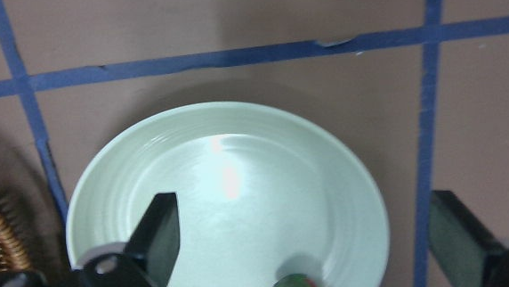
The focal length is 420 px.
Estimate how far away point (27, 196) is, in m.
0.27
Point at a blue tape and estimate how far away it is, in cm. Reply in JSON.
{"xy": [1, 21], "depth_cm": 23.1}
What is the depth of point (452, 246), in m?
0.12
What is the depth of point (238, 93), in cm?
24.4
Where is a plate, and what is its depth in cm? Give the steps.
Location: (278, 200)
Edges: (69, 208), (384, 208)
Span in the image = 384 - 69 = 315 px
Real span: about 18.3 cm
Distance = focal length * real span / span in the image = 420 * 18.3 / 315 = 24.4 cm
